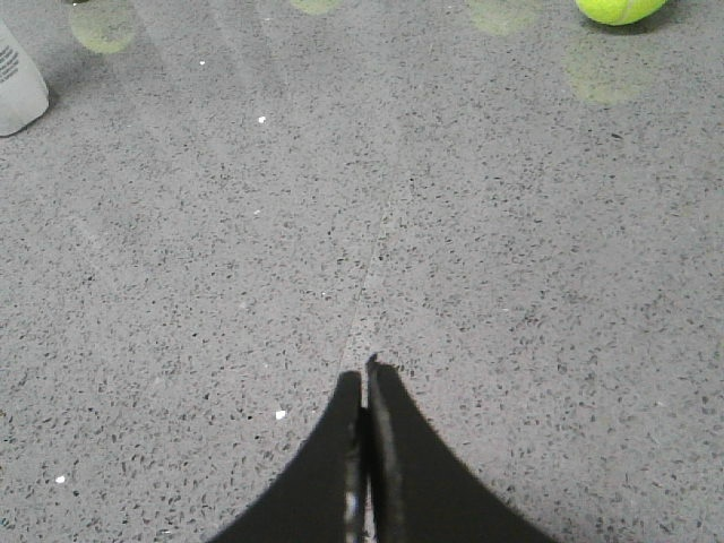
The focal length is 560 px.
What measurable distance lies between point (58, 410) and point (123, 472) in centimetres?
5.5

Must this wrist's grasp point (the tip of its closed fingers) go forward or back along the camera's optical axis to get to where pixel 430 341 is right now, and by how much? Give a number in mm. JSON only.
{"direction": "forward", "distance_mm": 143}

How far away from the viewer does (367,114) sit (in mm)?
377

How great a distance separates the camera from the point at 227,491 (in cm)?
23.3

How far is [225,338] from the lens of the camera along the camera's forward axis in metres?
0.282

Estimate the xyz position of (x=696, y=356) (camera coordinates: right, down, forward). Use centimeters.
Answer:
(13.9, 4.0, 23.1)

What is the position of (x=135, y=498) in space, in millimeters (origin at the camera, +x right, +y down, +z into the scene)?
(-95, 102, 239)

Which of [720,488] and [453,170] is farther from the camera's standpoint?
[453,170]

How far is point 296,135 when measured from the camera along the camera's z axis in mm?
378

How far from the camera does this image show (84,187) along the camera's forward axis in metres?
0.386

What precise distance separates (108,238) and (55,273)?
0.035 m

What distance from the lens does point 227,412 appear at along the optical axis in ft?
0.840

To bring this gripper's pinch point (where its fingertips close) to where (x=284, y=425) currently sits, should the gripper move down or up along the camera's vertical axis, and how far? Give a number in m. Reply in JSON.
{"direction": "down", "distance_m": 0.042}

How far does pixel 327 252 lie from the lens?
12.04 inches

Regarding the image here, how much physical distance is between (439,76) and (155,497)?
307 millimetres

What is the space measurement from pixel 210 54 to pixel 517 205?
0.996 feet

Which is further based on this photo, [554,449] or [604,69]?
[604,69]

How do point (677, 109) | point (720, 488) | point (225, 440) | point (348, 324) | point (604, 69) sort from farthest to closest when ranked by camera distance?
point (604, 69) > point (677, 109) > point (348, 324) > point (225, 440) > point (720, 488)

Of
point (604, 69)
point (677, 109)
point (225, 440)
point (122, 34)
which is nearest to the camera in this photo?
point (225, 440)

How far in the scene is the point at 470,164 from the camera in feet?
1.074

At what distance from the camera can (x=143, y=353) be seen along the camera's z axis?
286 millimetres

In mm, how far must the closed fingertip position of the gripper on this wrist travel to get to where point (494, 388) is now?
136

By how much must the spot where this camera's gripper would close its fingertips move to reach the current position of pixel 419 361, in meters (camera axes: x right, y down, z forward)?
(0.025, 0.015, 0.137)

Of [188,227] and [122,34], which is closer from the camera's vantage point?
[188,227]

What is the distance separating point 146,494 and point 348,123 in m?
0.249

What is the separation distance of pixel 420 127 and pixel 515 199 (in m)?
0.088

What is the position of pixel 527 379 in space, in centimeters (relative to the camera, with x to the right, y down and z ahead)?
(7.2, 5.2, 23.8)
